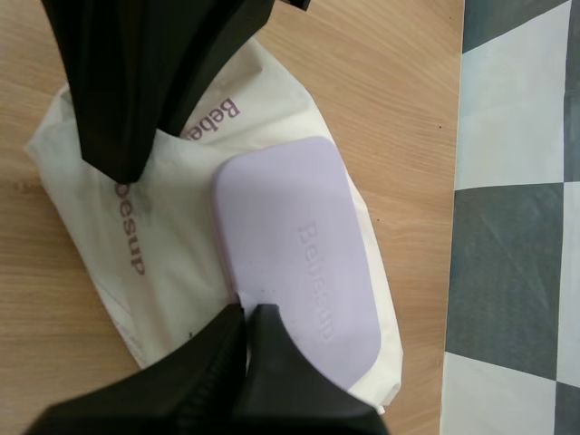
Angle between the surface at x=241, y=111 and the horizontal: 6 degrees
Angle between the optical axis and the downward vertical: 35 degrees
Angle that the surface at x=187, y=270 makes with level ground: 55 degrees
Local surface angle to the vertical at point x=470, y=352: 8 degrees
